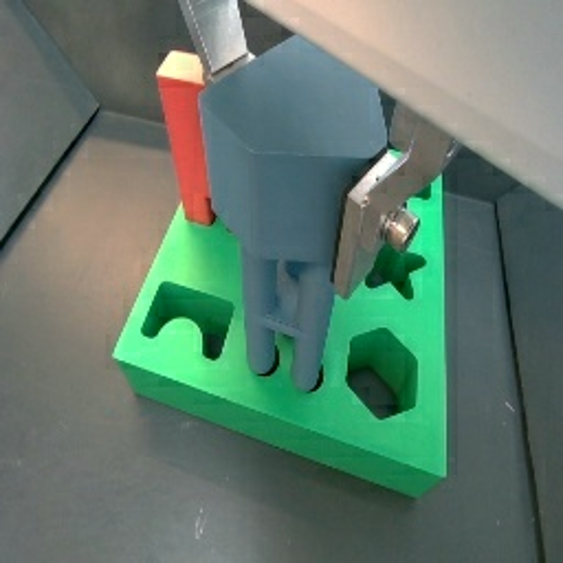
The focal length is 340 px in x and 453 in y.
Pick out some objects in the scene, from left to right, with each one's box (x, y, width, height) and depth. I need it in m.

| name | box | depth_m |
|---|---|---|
| green shape sorting board | [114, 178, 332, 319] | 0.271 |
| red block | [156, 51, 60, 173] | 0.216 |

